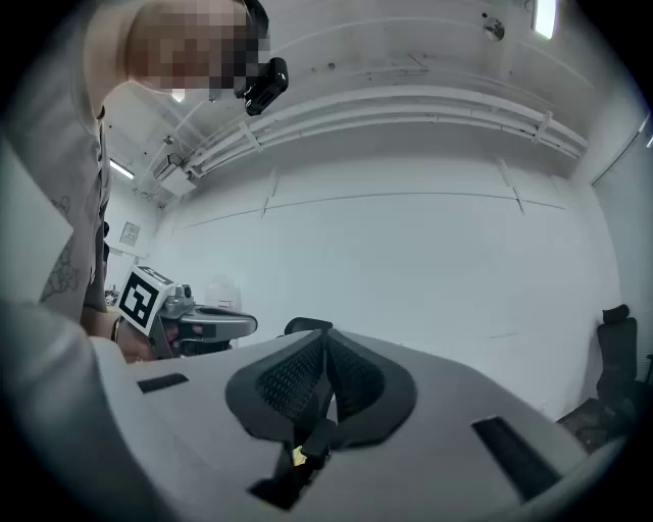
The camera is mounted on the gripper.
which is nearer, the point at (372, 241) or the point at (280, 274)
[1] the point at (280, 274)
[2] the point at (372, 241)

2

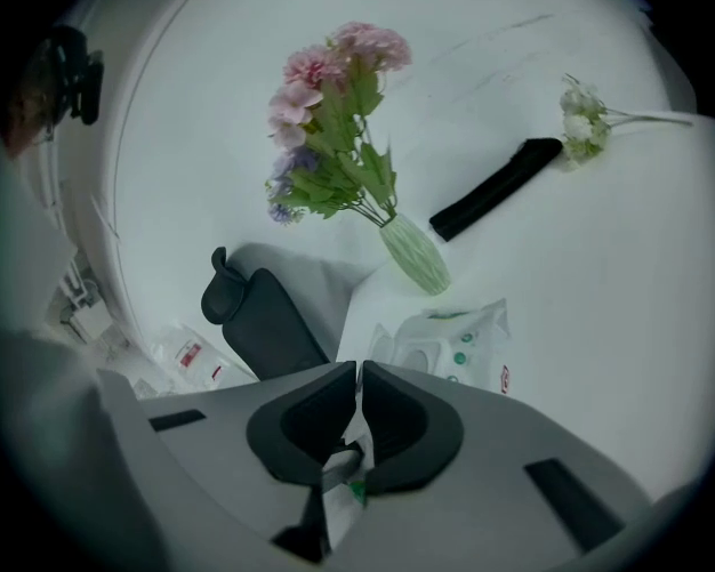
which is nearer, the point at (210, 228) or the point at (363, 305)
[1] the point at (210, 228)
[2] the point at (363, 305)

2

